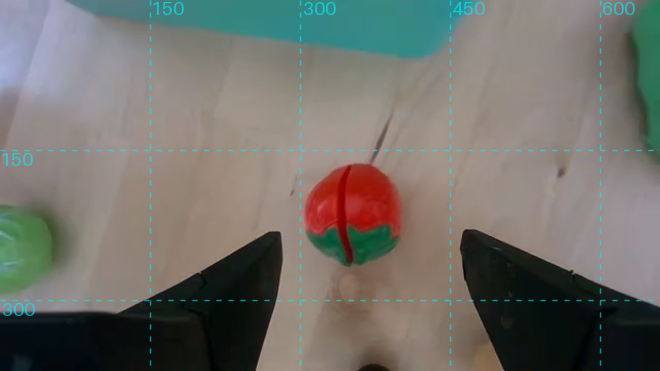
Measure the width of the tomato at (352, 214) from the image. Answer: 3.9 centimetres
